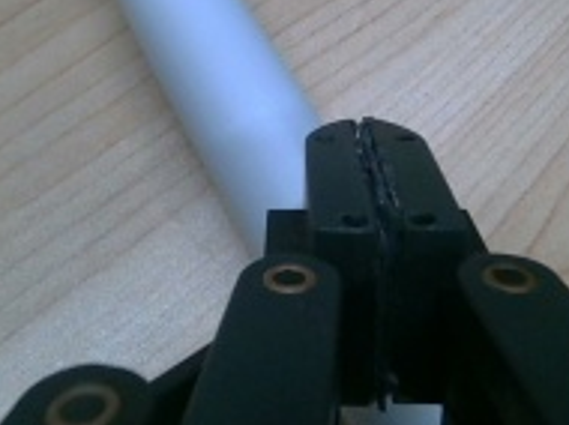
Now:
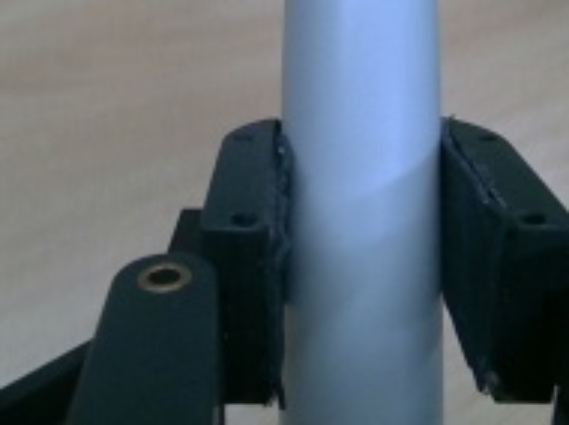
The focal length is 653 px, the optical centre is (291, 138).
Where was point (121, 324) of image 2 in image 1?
on the gripper
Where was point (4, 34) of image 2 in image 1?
out of view
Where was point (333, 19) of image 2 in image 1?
moved
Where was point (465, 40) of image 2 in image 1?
out of view
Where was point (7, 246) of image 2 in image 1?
out of view
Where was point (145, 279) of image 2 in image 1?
on the gripper
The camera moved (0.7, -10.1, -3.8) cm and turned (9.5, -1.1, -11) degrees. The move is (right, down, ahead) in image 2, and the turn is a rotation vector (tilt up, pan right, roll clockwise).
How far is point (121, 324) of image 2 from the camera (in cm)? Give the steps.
Match in image 1: it moves with the camera, so can't triangulate
Estimated depth: about 6.4 cm
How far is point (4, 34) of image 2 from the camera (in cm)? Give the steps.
Match in image 1: out of view, so can't triangulate
Estimated depth: about 27.1 cm
